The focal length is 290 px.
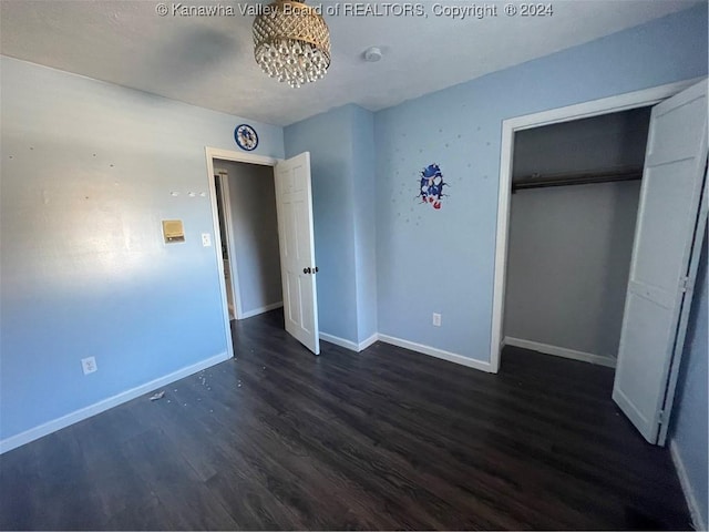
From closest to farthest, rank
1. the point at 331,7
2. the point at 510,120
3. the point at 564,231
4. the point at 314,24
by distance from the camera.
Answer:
the point at 314,24, the point at 331,7, the point at 510,120, the point at 564,231

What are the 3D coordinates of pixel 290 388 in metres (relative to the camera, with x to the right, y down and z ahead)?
(-0.52, 1.00, 2.39)

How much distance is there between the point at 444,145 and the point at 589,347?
2191mm

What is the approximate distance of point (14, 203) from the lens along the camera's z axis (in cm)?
177

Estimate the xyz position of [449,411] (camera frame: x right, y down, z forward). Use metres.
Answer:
(0.66, 1.02, 2.04)

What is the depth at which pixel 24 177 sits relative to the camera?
1798mm

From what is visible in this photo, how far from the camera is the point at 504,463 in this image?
5.23 feet

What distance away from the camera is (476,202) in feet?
7.78

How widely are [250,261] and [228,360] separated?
1.75m

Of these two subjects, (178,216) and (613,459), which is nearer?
(613,459)

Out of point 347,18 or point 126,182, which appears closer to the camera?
point 347,18

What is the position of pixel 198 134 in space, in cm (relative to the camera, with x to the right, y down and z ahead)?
(-137, -116, 258)

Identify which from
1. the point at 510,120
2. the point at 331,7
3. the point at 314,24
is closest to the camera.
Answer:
the point at 314,24

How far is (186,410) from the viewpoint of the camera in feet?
7.08

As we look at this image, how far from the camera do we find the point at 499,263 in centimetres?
232

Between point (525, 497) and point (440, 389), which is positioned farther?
point (440, 389)

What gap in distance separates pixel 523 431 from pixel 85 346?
3.01m

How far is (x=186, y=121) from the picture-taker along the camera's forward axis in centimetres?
249

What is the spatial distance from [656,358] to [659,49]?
172cm

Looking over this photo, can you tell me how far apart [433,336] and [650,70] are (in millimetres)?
2314

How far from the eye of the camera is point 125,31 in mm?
1534

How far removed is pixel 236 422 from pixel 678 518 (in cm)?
235

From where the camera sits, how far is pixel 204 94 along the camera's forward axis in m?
2.32
